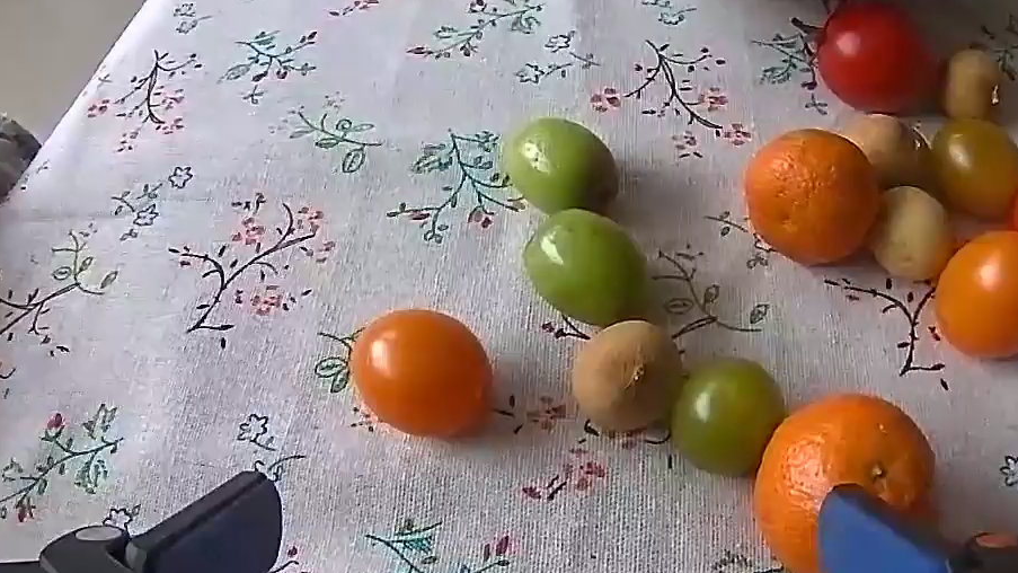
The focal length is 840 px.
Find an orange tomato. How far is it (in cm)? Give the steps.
Position in the image: (421, 373)
Endpoints: (351, 373), (490, 373)
Apparent size = 490 - 351 = 139 px
Physical size ≈ 3.4 cm
Depth = focal length * physical size / apparent size = 840 * 3.4 / 139 = 20.5 cm
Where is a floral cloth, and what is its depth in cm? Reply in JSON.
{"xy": [277, 165], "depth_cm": 26.6}
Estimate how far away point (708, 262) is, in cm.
23.6
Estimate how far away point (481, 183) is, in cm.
25.8
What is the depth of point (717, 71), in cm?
28.2
